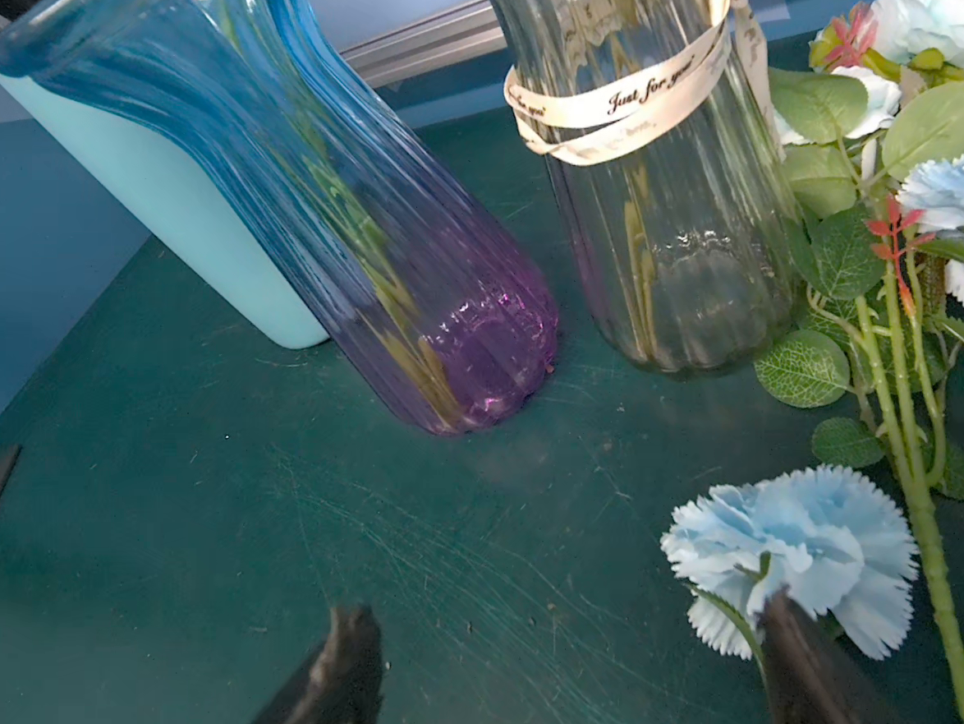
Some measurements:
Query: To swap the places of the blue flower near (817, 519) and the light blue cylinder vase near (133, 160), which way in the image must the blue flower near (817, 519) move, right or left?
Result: left
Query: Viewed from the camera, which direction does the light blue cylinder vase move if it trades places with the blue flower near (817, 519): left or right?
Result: right
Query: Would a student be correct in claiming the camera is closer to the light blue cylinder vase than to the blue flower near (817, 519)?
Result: no
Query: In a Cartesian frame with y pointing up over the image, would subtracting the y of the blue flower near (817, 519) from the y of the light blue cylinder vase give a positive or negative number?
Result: positive
